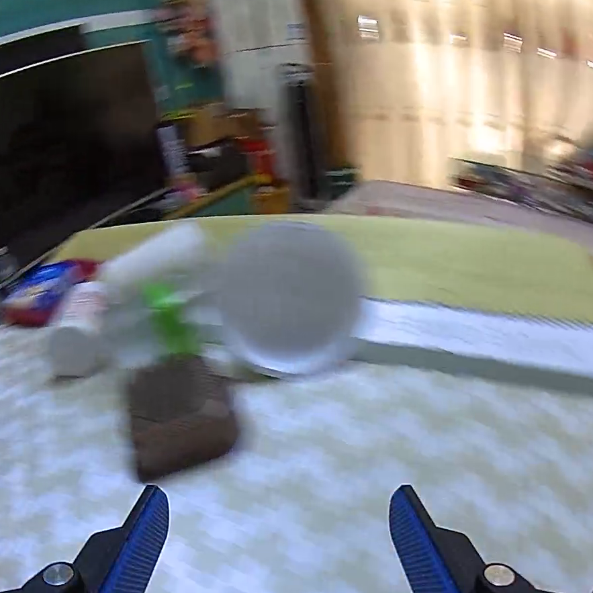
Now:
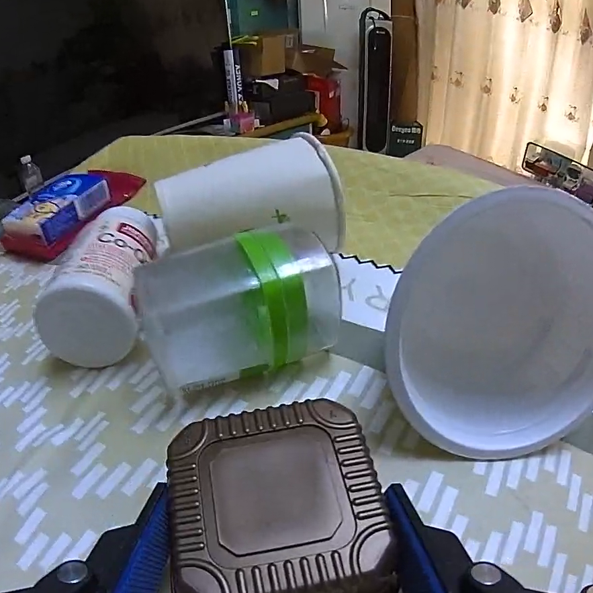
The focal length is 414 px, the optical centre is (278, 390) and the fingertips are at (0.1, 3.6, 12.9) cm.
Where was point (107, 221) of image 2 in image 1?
[79, 291]
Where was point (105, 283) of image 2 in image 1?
[87, 323]
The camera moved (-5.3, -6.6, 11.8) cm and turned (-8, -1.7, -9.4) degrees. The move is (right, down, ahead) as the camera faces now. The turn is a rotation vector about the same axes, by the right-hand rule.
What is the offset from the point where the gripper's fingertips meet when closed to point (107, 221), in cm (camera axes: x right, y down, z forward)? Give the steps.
Match in image 1: (79, 291)
Lens distortion: too large to triangulate
Depth by eye ≈ 18.2 cm
Right of the camera ≈ -8.6 cm
Down from the camera ≈ -8.4 cm
From the fingertips = (right, down, depth) − fingertips = (-8.6, -8.4, 18.2) − (0.1, 3.6, 12.9) = (-8.7, -12.0, 5.3) cm
Between the fingers? no
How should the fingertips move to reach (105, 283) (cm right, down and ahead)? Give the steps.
Match in image 1: (87, 323)
Lens distortion: too large to triangulate
Depth by eye ≈ 15.3 cm
Right of the camera ≈ -7.0 cm
Down from the camera ≈ -4.3 cm
From the fingertips = (right, down, depth) − fingertips = (-7.0, -4.3, 15.3) − (0.1, 3.6, 12.9) = (-7.1, -7.9, 2.4) cm
Between the fingers? no
